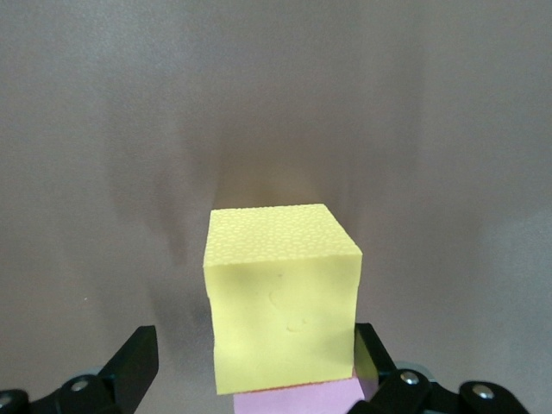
Input: Any idea how far the yellow block at (280, 294) is from the pink block at (297, 401)?
Output: About 64 millimetres, straight-line.
Input: Would you say the pink block at (297, 401) or the yellow block at (280, 294) is farther from the camera?
Output: That would be the pink block.
Input: Compare the depth of point (138, 126) and point (287, 296); which is closer to the camera?
Output: Looks like point (287, 296).
